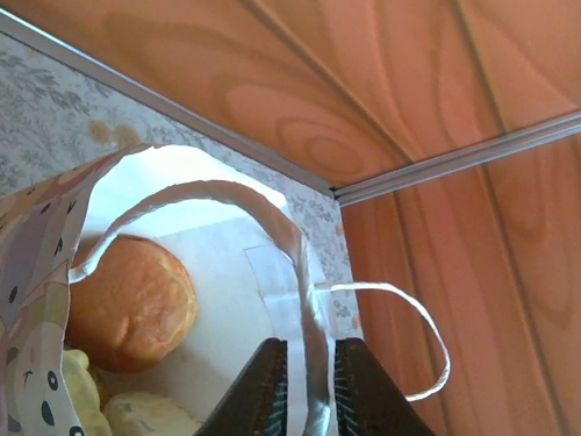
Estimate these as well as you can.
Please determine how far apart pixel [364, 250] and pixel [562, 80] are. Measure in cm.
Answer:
Around 53.1 centimetres
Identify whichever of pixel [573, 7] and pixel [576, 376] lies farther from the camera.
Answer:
Pixel [576, 376]
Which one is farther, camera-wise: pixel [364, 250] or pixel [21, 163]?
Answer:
Pixel [364, 250]
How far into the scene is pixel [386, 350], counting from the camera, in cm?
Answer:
Around 98.7 centimetres
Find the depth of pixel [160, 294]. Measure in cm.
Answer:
Around 29.6 centimetres
